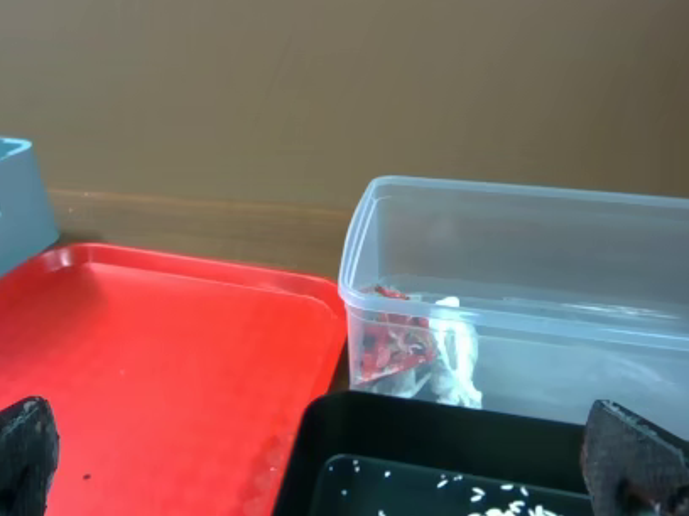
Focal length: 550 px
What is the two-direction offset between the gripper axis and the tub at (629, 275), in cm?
24.0 cm right / 14.1 cm down

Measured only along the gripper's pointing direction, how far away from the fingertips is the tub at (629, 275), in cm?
30.0 cm

